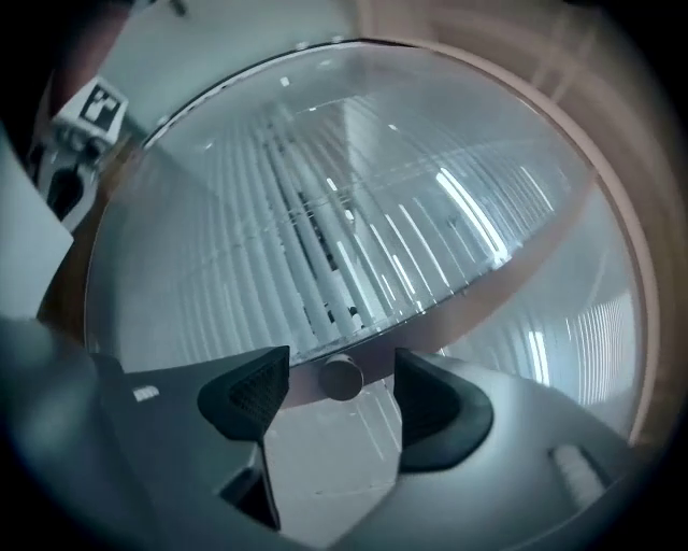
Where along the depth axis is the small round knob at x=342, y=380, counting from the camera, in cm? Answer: 9.9 cm
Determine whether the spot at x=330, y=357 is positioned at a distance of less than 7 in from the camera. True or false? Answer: true
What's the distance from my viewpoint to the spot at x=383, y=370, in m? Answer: 0.108 m
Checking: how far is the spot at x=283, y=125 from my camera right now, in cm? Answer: 23.7 cm
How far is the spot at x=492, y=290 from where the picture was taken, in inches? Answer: 4.4 in
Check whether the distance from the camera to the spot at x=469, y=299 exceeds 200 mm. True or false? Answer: false
